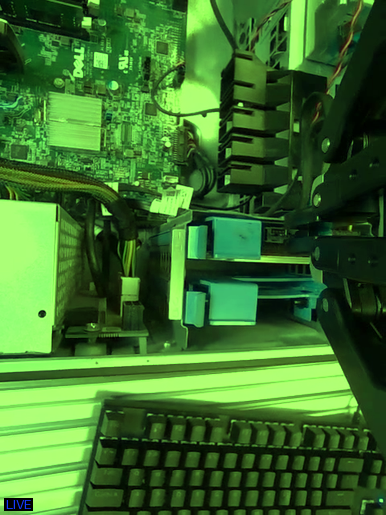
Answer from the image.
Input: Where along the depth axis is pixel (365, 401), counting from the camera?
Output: 8.0 cm
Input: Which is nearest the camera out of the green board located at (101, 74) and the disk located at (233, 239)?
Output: The disk
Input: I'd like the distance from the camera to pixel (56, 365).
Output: 12.9 cm
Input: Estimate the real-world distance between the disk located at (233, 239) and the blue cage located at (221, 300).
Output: 3.2 cm
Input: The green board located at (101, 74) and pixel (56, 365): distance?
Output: 25.3 cm
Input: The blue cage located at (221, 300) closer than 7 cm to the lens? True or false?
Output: False
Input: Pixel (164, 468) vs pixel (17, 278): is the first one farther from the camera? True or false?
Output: True
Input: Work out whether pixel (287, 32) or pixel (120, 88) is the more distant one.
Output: Pixel (120, 88)
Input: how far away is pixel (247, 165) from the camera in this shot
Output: 23.4 cm
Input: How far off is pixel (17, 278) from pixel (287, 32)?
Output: 25.7 cm
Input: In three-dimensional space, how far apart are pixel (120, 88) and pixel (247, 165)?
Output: 14.2 cm
